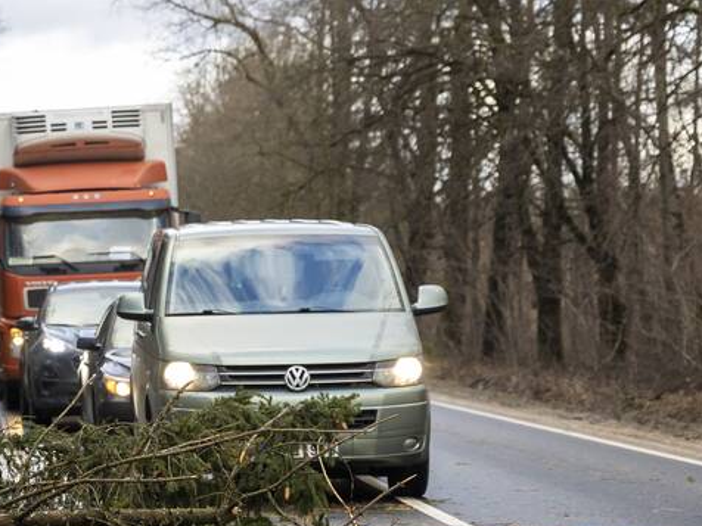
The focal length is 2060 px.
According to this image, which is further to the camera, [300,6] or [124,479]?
[300,6]

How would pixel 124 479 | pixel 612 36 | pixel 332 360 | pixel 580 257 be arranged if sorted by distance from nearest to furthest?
1. pixel 124 479
2. pixel 332 360
3. pixel 612 36
4. pixel 580 257

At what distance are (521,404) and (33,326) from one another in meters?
9.80

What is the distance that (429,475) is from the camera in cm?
1733

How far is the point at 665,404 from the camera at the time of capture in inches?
1063

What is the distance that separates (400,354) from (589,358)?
21500 mm

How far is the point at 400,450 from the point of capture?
47.8 ft

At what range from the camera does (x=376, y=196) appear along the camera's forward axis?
4307cm

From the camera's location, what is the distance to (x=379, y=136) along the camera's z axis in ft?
121

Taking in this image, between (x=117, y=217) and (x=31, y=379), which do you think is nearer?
(x=31, y=379)

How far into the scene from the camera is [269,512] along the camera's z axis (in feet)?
32.7

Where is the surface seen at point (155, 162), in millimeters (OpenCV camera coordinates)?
(-2840, -1461, 29904)

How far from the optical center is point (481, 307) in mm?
41573

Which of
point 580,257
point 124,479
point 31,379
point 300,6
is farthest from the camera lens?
point 300,6

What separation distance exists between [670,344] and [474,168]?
860 centimetres

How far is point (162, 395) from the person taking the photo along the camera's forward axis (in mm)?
14539

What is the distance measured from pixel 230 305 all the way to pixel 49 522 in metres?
6.73

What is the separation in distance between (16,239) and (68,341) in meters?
5.89

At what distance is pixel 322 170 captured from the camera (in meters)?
38.5

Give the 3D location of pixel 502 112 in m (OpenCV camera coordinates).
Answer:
(2.48, -2.47, 34.33)

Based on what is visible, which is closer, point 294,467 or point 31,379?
point 294,467

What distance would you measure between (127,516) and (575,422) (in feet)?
59.1

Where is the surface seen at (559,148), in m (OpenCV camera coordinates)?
(3.36, -1.85, 33.67)
